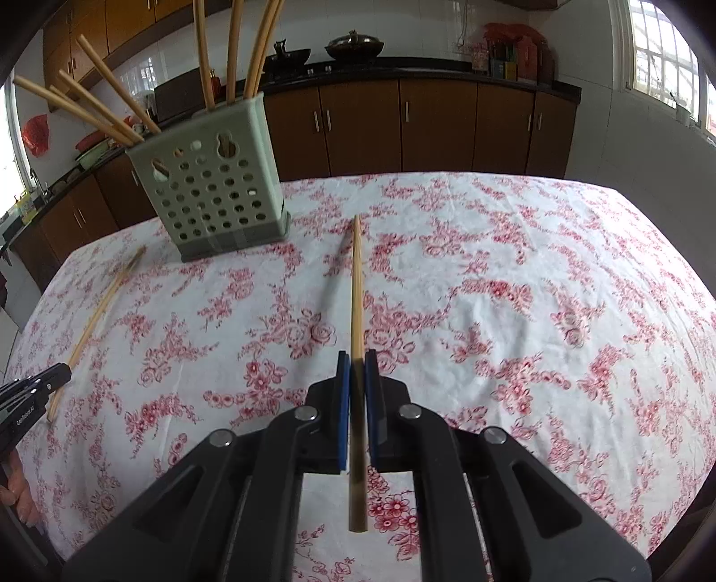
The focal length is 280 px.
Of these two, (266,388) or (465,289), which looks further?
(465,289)

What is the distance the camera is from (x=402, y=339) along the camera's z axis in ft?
0.578

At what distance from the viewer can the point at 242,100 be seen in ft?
0.527

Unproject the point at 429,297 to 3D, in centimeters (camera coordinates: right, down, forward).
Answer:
(5.4, 0.4, 19.8)

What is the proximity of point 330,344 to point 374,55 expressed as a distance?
62.33 inches

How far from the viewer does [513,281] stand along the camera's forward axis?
0.203 metres

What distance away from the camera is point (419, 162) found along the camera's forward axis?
1325mm

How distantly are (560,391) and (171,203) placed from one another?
13.87 inches

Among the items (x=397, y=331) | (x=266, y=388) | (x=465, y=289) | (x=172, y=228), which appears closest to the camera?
(x=266, y=388)

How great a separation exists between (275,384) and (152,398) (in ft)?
0.337

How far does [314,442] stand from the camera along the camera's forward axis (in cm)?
7.1

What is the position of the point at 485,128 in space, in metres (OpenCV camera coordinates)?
(0.689, -0.874, 1.165)

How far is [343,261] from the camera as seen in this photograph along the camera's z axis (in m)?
0.235

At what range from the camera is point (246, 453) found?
0.067 m

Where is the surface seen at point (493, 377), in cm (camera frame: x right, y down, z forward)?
(8.4, 5.2, 14.9)

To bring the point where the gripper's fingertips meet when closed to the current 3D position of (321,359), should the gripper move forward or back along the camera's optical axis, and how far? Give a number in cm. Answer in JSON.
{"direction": "forward", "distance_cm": 4.1}

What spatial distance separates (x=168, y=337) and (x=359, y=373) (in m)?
0.172

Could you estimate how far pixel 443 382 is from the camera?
15.2cm

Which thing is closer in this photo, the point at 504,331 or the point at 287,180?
the point at 504,331

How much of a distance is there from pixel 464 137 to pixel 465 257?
4.407 ft

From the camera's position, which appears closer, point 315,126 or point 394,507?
point 394,507

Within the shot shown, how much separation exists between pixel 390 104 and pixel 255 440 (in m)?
1.399

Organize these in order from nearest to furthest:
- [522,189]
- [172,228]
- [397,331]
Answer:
[397,331], [172,228], [522,189]

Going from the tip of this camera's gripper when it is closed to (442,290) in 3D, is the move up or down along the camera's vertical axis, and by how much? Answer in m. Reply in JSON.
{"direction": "up", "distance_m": 0.038}

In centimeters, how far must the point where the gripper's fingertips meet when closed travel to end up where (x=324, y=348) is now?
5.2

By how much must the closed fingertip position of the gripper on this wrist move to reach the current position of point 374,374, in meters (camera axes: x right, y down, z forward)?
(0.006, -0.005, -0.028)

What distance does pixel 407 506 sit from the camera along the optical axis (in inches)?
4.13
